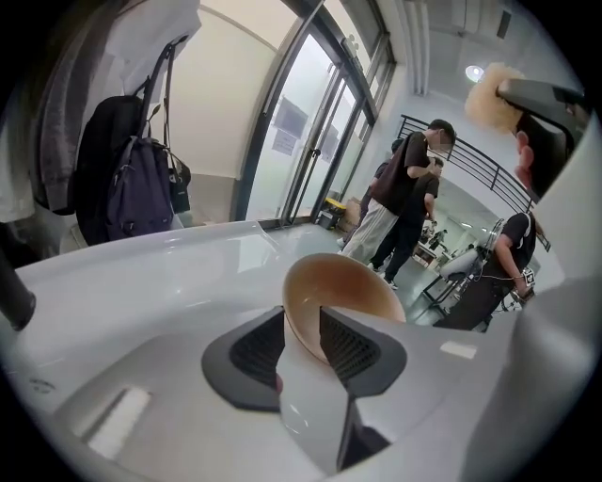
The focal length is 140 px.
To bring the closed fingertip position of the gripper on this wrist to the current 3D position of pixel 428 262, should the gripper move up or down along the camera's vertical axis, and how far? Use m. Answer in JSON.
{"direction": "down", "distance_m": 0.633}

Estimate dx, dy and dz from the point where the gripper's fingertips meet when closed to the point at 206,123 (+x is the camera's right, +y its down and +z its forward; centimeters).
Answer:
(-66.5, -86.8, 62.4)

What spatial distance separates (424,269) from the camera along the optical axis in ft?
9.977

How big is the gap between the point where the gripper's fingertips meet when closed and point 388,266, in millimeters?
2172

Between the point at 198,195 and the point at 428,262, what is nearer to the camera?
the point at 198,195

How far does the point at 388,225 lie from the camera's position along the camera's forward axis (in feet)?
3.468

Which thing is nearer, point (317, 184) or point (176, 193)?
point (176, 193)

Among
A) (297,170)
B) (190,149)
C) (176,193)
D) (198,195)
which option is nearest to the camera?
(176,193)

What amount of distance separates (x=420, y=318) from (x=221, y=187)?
2873 millimetres

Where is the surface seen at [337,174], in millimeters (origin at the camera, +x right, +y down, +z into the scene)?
(747, -1243, 2579)

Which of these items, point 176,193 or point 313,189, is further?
point 313,189

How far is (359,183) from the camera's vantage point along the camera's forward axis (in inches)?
116.38

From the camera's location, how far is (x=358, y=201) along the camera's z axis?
2.804 meters

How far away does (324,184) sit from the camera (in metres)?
2.403

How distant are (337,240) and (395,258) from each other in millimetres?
1063

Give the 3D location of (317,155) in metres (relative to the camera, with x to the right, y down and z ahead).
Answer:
(0.247, -1.100, 1.726)

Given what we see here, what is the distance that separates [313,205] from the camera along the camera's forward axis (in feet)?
8.422

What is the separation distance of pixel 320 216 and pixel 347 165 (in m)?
1.235

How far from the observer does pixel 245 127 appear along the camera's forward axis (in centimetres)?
96.7

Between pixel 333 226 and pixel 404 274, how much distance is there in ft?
5.700

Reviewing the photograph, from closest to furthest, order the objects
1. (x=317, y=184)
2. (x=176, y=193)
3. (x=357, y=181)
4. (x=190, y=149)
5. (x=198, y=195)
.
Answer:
(x=176, y=193) < (x=190, y=149) < (x=198, y=195) < (x=317, y=184) < (x=357, y=181)

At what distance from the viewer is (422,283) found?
231.6 centimetres

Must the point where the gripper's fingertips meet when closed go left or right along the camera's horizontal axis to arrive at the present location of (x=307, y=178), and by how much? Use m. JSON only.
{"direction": "right", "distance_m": 0.106}

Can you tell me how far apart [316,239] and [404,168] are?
1594 mm

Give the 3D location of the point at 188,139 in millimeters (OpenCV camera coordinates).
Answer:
(-764, -683, 712)

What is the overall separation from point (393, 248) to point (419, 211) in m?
0.620

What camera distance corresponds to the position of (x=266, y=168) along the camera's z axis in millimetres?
1368
